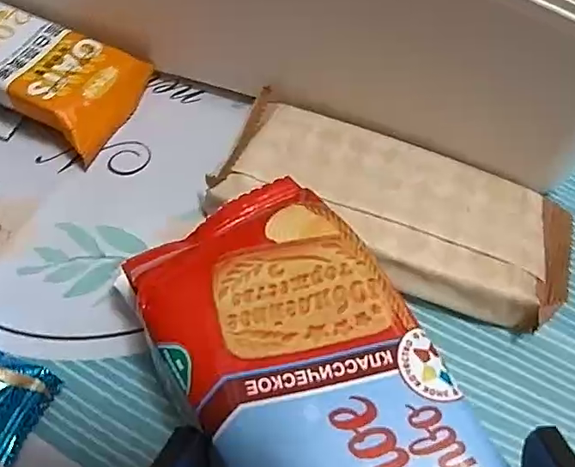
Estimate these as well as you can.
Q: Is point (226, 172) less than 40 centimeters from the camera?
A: Yes.
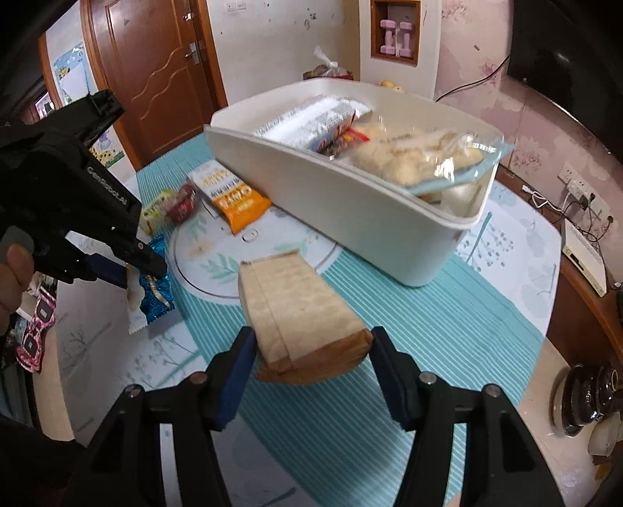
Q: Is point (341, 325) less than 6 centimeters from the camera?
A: No.
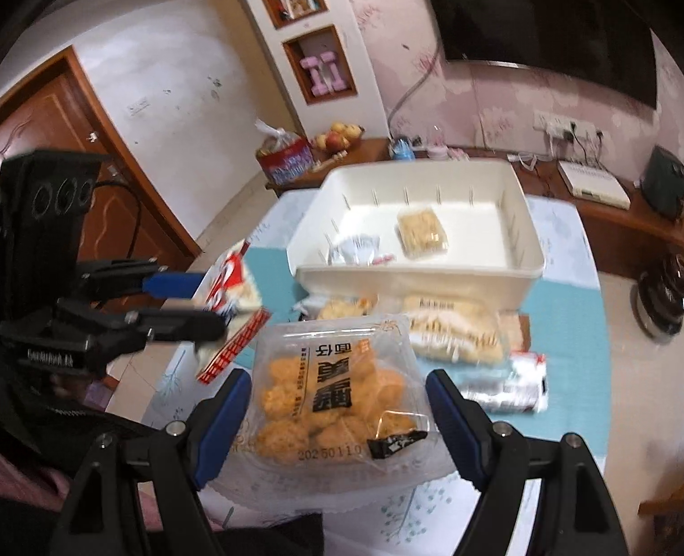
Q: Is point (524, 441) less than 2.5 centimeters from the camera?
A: No.
